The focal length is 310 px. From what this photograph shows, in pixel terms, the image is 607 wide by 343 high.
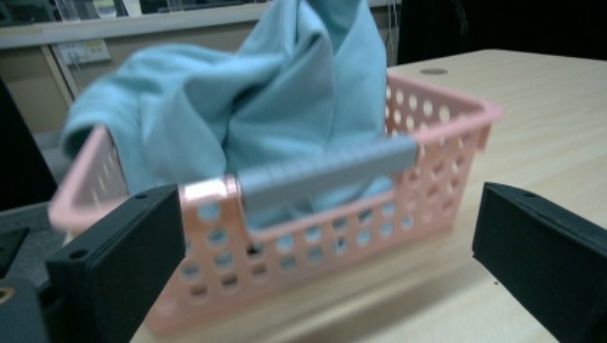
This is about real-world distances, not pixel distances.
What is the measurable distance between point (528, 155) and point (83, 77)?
1651 millimetres

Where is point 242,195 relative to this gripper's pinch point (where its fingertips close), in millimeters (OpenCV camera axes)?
(-32, 2, 2)

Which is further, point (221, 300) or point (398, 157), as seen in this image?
point (221, 300)

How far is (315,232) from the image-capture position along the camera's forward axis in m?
0.160

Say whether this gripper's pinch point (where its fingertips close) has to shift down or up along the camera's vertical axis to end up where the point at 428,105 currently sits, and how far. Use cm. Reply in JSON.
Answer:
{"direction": "up", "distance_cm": 5.3}

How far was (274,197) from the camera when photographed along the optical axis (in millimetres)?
119

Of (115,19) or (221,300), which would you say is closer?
(221,300)

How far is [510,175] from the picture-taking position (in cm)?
25.6

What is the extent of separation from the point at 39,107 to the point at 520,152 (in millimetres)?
1739

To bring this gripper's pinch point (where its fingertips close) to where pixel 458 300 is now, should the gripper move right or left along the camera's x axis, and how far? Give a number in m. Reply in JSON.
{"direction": "right", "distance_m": 0.070}

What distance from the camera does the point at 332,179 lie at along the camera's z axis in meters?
0.125

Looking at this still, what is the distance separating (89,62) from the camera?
1.349 m

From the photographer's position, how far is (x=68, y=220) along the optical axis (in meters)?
0.101

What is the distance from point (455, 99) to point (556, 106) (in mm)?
306

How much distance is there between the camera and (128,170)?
7.83 inches

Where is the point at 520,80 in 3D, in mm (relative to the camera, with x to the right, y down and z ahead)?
(351, -146, 494)

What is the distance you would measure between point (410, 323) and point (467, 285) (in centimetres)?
4.2

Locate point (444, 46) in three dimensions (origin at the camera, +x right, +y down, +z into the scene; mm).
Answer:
(687, -602, 1483)

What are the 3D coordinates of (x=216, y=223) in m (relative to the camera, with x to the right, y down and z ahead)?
(-0.036, 0.022, 0.130)

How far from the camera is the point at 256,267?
15.9cm

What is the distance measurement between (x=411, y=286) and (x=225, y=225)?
0.352 ft

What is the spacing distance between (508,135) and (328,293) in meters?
0.276

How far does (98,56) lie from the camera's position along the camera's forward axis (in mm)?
1349

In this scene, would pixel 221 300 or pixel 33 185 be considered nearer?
pixel 221 300

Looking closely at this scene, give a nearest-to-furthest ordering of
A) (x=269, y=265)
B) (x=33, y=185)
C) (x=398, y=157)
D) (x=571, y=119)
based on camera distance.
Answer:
1. (x=398, y=157)
2. (x=269, y=265)
3. (x=571, y=119)
4. (x=33, y=185)

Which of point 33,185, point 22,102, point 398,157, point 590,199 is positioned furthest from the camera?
point 22,102

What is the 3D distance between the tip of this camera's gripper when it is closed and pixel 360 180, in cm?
2.4
